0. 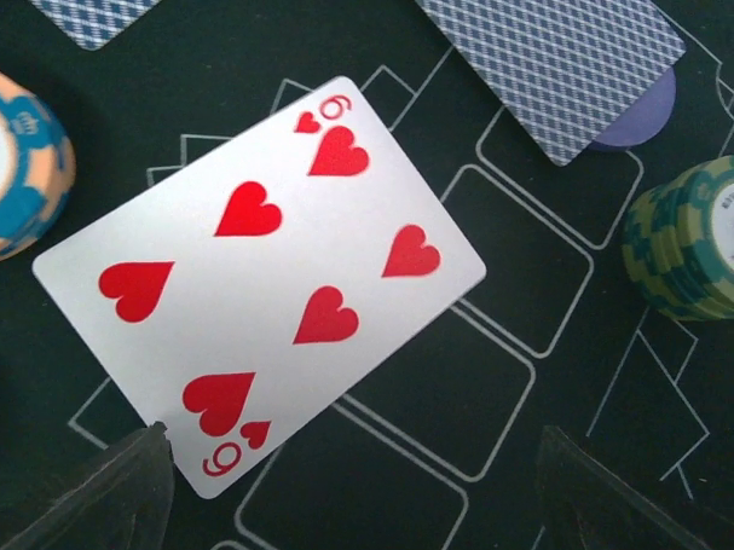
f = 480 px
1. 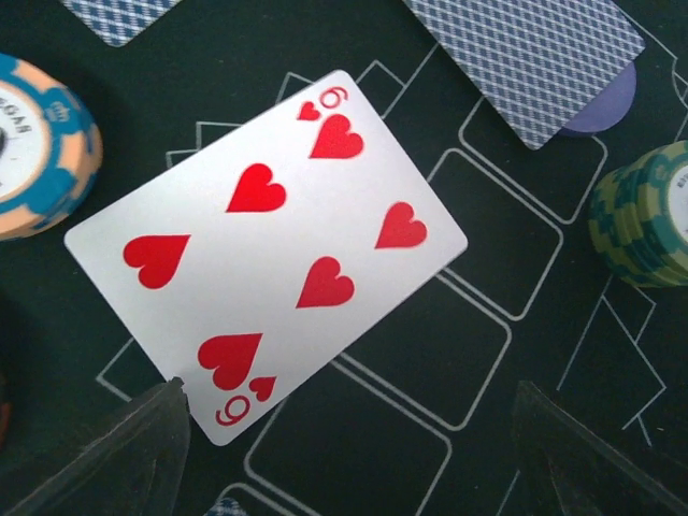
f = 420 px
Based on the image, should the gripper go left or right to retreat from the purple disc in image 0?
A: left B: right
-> A
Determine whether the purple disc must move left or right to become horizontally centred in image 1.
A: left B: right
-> A
